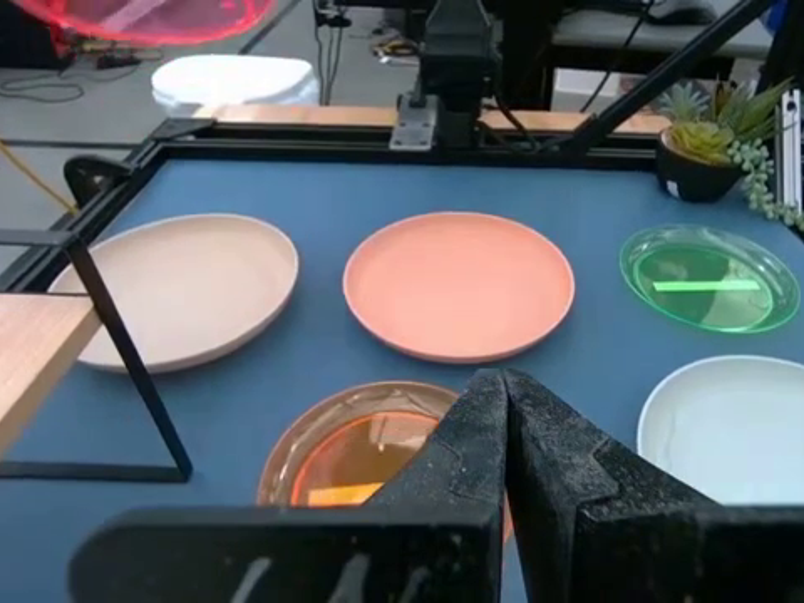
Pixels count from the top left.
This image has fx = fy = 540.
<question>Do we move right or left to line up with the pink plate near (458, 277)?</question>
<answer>Left, judging by the image.</answer>
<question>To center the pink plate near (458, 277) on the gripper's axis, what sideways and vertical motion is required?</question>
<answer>Move 10 mm left and 88 mm down.</answer>
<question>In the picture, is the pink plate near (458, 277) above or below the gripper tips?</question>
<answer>In the picture, the pink plate near (458, 277) is above the gripper tips.</answer>
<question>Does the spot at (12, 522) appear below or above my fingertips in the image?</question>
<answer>In the image, the spot at (12, 522) is below the fingertips.</answer>
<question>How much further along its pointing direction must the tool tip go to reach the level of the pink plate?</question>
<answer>About 379 mm, forward only.</answer>
